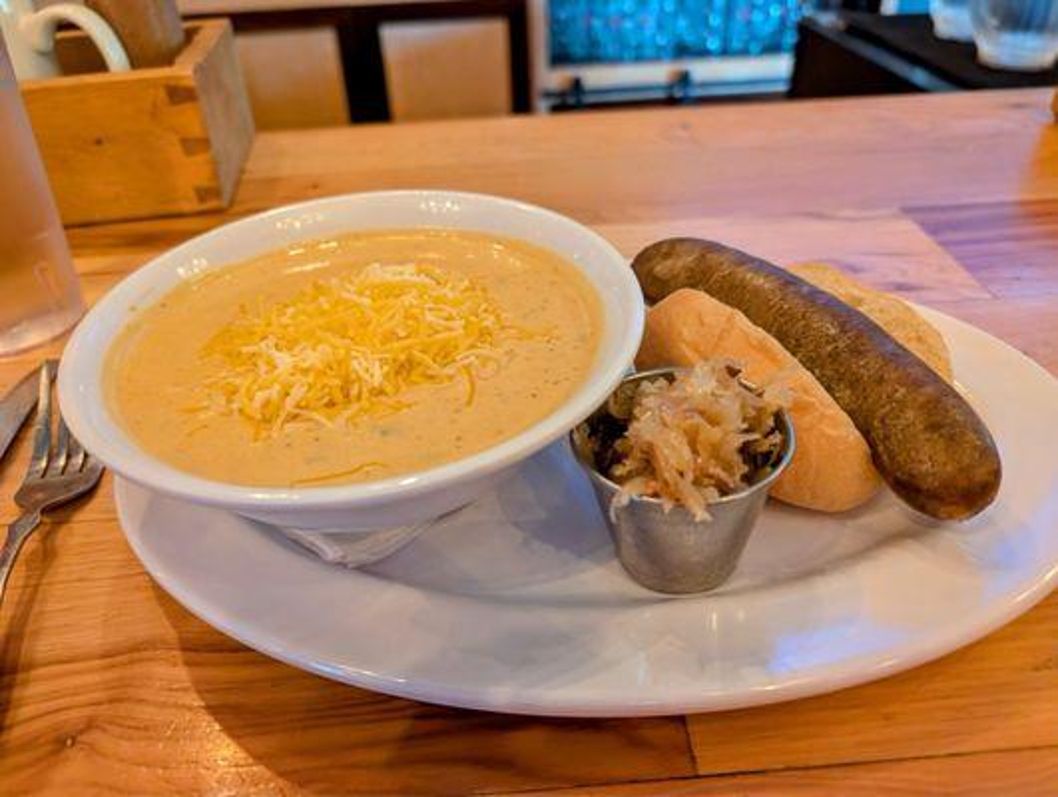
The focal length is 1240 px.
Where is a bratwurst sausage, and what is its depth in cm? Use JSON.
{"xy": [851, 375], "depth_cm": 46.3}
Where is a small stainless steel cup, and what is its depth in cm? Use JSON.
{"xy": [676, 529], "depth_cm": 40.2}
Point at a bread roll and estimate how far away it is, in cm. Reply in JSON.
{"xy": [764, 359], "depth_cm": 47.8}
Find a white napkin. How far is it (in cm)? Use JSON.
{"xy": [355, 542], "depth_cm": 42.1}
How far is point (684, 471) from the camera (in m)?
0.402
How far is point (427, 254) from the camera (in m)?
0.549
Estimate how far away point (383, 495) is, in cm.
37.2
